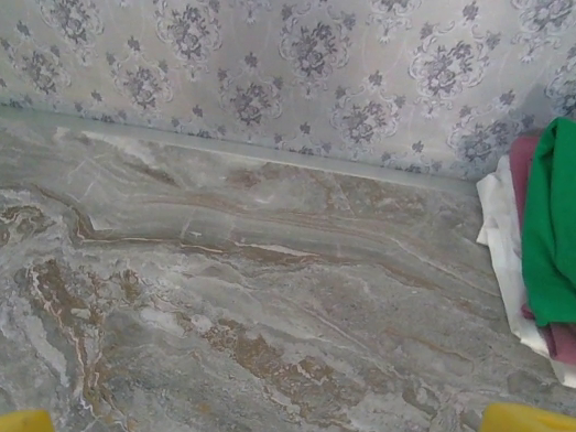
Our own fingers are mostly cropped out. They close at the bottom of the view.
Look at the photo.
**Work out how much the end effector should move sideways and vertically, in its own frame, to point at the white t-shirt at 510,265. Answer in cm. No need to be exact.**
20 centimetres to the right; 8 centimetres down.

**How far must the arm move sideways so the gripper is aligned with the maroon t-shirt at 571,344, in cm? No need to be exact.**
20 centimetres to the right.

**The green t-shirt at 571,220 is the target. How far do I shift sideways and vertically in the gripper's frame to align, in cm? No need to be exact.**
23 centimetres to the right; 3 centimetres down.

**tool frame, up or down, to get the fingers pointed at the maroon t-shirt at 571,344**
Down.

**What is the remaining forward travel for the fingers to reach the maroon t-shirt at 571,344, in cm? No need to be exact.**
16 centimetres.

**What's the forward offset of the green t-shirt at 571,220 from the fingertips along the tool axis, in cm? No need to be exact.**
23 centimetres.

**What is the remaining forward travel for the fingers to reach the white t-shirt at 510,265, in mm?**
245 millimetres.

